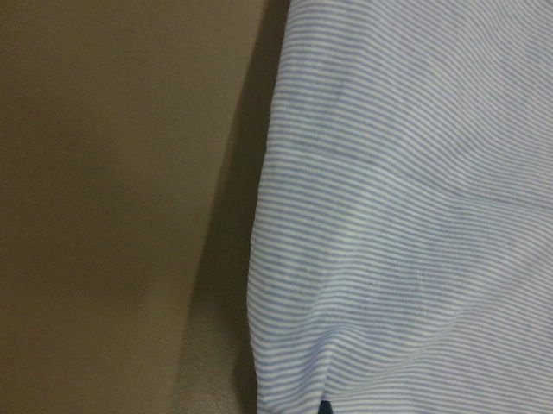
| the point at (3, 68) z-depth | 13.9 cm. |
| camera depth of the point at (447, 148) | 18.8 cm. |
| closer one (the point at (43, 269), the point at (436, 184)) | The point at (43, 269). |
